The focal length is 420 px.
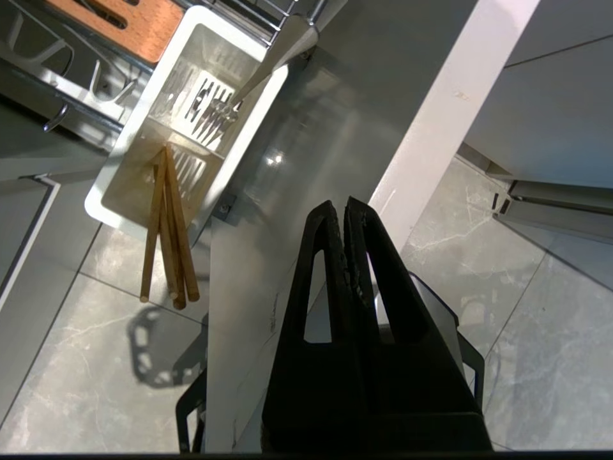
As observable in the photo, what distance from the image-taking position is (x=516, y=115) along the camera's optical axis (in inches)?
25.22

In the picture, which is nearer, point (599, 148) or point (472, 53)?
point (472, 53)

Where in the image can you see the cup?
(186, 121)

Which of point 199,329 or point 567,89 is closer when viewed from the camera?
point 567,89

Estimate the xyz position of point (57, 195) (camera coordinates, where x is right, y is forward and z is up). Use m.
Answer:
(-0.307, 0.514, 0.042)

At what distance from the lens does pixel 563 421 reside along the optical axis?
1.22 metres

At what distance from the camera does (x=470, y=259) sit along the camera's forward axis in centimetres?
103.5

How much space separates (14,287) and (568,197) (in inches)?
35.89

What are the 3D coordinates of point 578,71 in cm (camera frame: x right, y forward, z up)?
(30.0, 46.5, 17.6)

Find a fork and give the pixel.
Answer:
(256, 76)

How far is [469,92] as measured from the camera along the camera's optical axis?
5.32 inches

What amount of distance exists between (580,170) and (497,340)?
1.839 feet

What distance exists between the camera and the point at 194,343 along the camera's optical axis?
92.9cm

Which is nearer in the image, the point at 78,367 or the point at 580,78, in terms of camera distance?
the point at 580,78

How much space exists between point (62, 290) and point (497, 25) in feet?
2.64

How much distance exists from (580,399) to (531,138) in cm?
93.9

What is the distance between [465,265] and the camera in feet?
3.40

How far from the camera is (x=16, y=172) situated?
1.290 feet

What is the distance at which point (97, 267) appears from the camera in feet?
2.80
